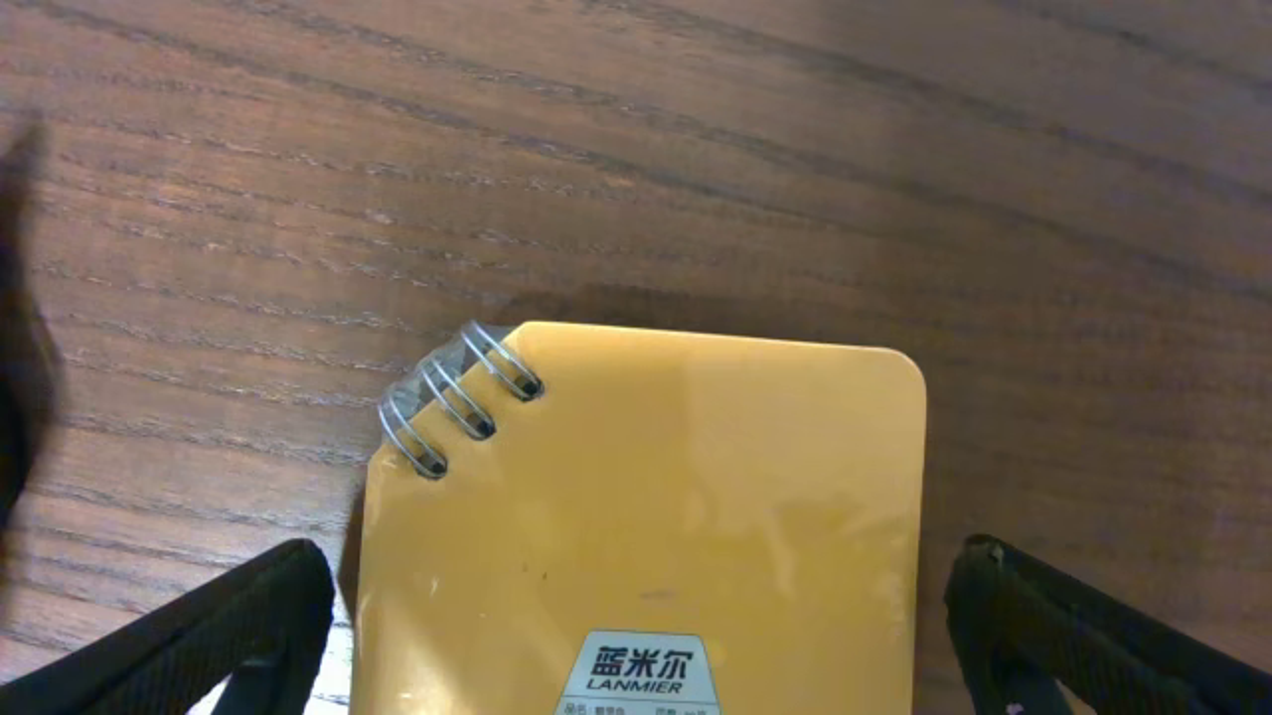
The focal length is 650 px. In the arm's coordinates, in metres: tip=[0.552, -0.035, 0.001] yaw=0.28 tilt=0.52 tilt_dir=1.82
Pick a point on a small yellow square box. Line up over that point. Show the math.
Small yellow square box: at (656, 537)
Going straight down, the gripper lands at: (628, 591)
Error right in the picture ~ 0.004 m
Error up in the picture ~ 0.009 m
Picture right, in the arm's axes = (cos(yaw), sin(yaw)) = (cos(0.28), sin(0.28)) = (0.961, 0.276)
Picture up, in the arm's axes = (-sin(yaw), cos(yaw)) = (-0.276, 0.961)
Move = error right * picture right + error up * picture up = 0.004 * (0.961, 0.276) + 0.009 * (-0.276, 0.961) = (0.001, 0.010) m
Target = tip + move = (0.552, -0.035) + (0.001, 0.010) = (0.553, -0.025) m
Distance to move = sqrt(0.001**2 + 0.010**2) = 0.010 m
Lined up before the move (within 0.02 m)? 0.010 < 0.02, so yes
